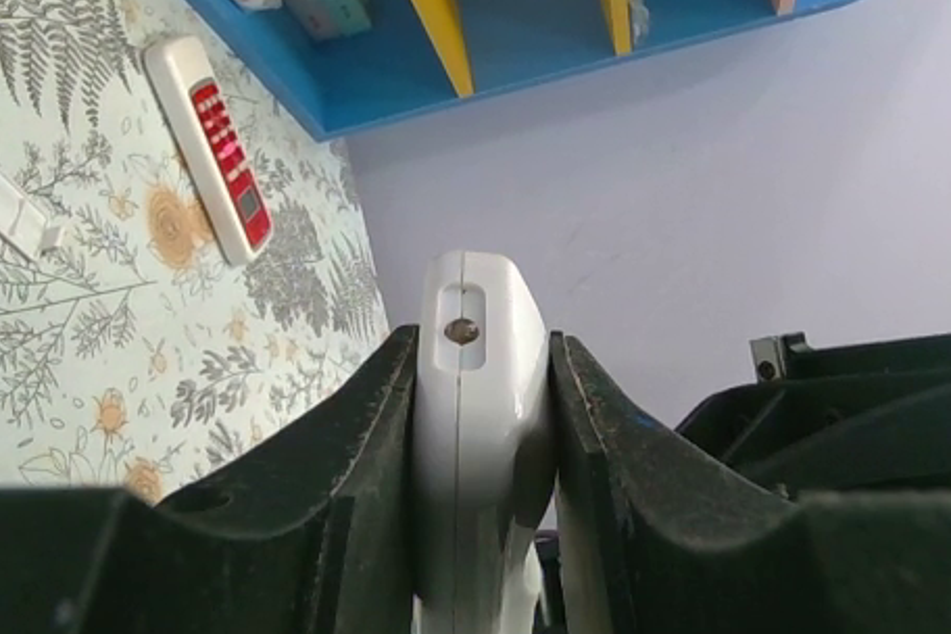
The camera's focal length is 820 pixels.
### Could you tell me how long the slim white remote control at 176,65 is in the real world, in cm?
13.0

